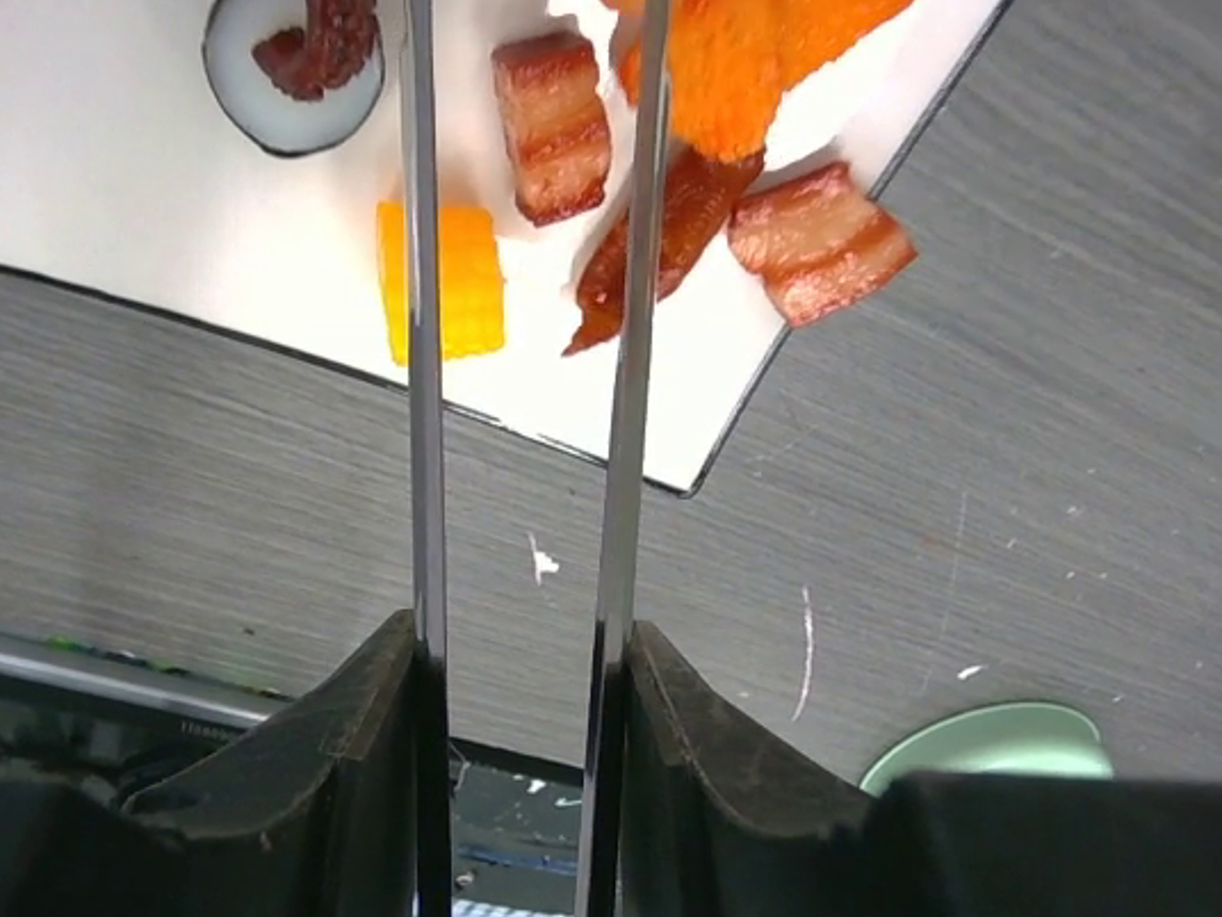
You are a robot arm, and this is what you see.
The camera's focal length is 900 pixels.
If the white plate at [49, 138] swapped spots with whatever lies at the centre of the frame, would the centre item head right or left?
=> Left.
Rotating the image by a half turn, which half holds the white plate at [49, 138], right or left?
=> Right.
